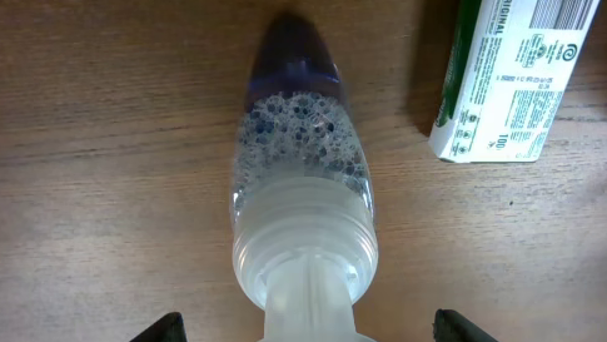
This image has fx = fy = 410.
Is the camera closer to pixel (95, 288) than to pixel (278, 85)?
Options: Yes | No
No
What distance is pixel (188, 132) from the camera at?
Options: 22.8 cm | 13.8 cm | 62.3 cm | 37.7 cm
22.8 cm
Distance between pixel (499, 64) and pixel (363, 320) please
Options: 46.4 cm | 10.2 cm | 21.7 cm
21.7 cm
